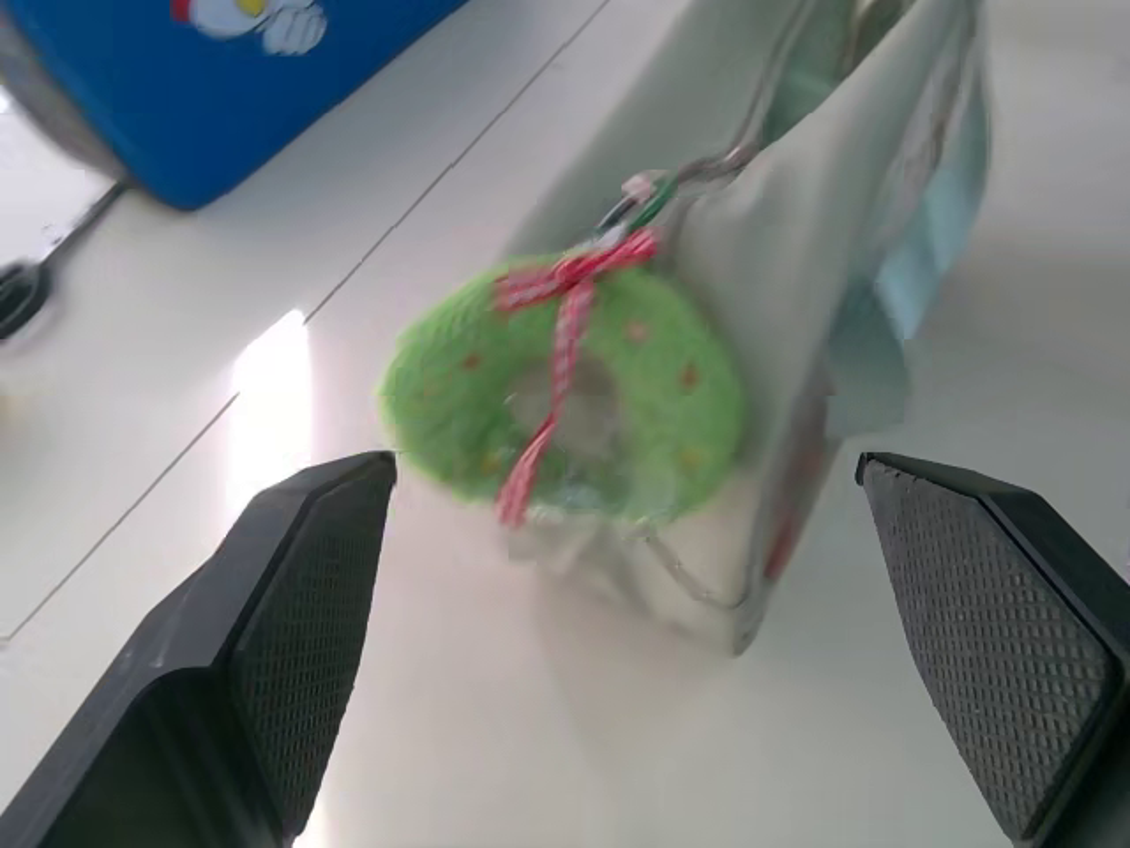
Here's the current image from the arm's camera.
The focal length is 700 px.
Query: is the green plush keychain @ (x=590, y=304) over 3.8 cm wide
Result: yes
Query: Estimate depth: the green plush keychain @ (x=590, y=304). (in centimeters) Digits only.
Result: 14.1
